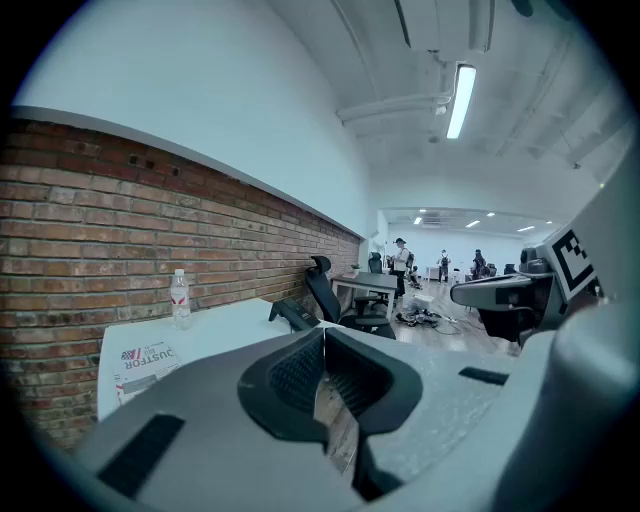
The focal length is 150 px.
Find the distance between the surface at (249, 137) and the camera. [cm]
About 60.3 cm

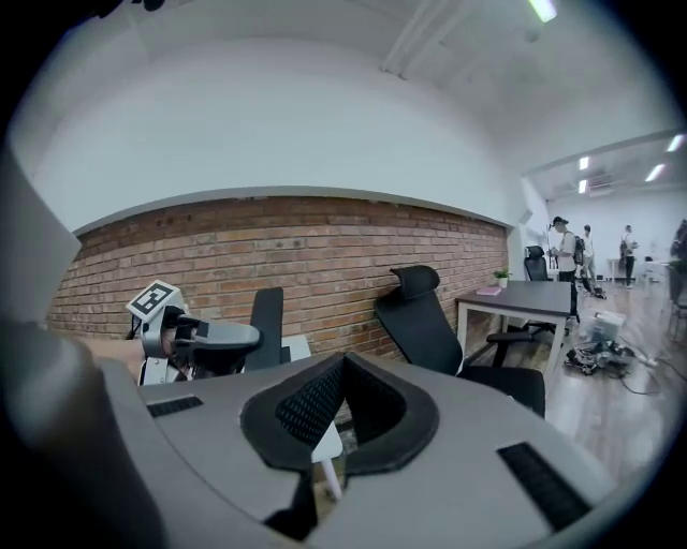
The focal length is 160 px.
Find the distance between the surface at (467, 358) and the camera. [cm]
About 129.4 cm

